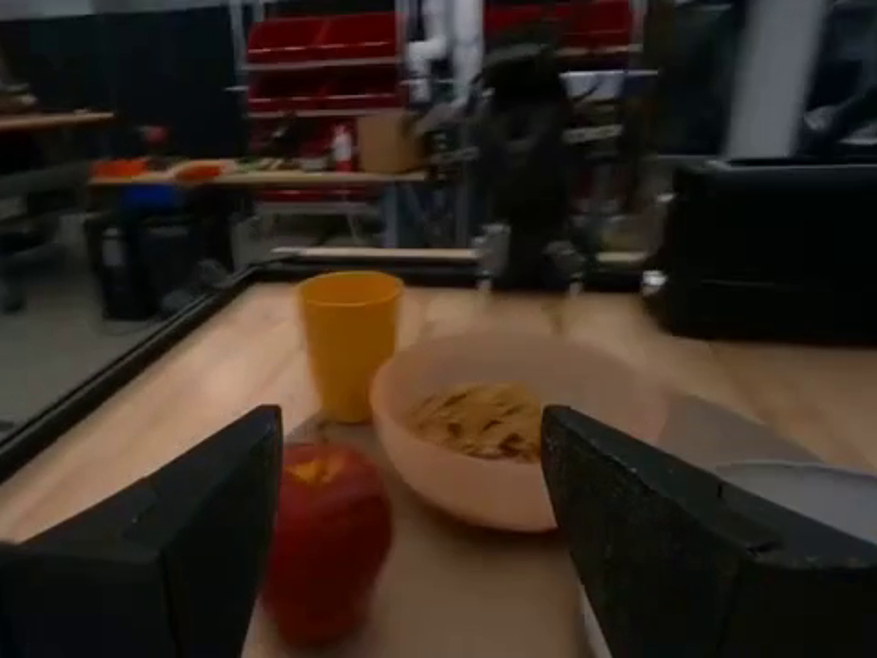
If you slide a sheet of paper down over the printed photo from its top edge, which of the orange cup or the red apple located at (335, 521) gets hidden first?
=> The orange cup
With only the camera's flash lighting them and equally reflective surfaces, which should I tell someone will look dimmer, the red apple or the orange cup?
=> The orange cup
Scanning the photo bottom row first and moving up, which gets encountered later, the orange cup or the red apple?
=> The orange cup
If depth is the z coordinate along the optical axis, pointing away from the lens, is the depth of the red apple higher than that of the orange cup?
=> No
